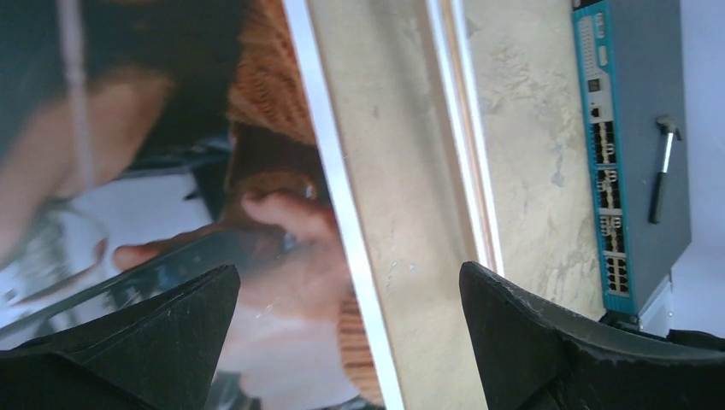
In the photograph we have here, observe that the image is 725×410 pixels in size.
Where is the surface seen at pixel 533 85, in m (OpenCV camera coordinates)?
(0.196, -0.145, 0.431)

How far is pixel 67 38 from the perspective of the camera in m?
0.176

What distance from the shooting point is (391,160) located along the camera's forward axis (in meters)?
0.308

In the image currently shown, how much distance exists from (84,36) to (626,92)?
580 mm

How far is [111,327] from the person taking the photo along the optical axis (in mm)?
81

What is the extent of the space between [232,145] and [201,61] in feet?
0.165

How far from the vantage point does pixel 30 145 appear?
0.170 meters

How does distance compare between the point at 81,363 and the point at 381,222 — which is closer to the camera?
the point at 81,363

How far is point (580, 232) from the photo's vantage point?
0.517 m

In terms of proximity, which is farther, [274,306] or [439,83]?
[439,83]

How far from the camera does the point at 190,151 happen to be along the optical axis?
0.211 metres

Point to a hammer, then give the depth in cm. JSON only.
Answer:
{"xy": [657, 193], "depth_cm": 55.8}

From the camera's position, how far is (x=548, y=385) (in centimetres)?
7.9

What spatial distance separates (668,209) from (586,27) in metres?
0.350

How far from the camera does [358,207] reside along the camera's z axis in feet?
0.945

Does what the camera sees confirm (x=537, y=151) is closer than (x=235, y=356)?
No

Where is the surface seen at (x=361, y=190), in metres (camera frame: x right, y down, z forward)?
(-0.005, -0.015, 0.289)

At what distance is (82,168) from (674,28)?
0.805m
